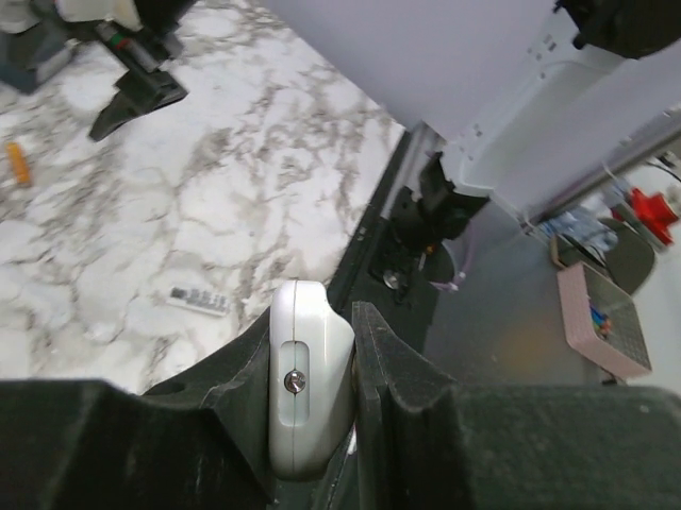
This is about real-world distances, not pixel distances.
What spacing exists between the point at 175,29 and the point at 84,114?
225mm

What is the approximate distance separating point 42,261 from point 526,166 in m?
0.752

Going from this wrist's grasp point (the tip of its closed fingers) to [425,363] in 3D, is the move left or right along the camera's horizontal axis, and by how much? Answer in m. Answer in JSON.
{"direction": "right", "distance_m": 0.024}

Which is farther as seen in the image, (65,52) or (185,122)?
(185,122)

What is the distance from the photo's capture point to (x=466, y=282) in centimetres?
64.6

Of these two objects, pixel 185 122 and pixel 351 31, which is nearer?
pixel 185 122

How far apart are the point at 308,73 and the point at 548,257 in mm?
583

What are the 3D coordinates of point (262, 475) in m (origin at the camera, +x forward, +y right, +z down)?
(0.098, -0.019, 0.051)

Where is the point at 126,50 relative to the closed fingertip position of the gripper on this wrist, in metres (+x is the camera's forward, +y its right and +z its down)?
(0.071, -0.110, -0.131)

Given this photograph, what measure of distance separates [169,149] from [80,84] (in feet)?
0.357

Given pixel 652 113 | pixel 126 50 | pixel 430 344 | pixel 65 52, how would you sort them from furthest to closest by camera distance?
pixel 652 113, pixel 430 344, pixel 65 52, pixel 126 50

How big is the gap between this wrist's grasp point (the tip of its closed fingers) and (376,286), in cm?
39.2

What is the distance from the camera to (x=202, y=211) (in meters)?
0.448

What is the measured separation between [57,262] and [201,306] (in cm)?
12.4

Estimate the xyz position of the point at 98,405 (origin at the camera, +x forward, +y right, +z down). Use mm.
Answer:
(35, -21, 12)

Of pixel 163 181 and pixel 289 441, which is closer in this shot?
pixel 289 441

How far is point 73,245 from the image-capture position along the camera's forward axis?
359 mm

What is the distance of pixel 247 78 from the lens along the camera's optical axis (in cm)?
58.9

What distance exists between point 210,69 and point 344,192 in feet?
0.800

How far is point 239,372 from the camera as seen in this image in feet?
0.281

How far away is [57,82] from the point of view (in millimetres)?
422

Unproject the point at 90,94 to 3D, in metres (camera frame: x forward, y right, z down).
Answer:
(0.437, -0.268, -0.176)

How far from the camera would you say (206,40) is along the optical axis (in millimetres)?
577

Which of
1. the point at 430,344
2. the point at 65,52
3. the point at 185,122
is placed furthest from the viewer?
the point at 430,344

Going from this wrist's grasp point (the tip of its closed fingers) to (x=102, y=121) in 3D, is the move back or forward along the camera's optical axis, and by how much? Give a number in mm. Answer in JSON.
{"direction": "forward", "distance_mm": 141}

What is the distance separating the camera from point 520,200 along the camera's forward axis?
2.725 feet

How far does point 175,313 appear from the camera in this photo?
0.381m
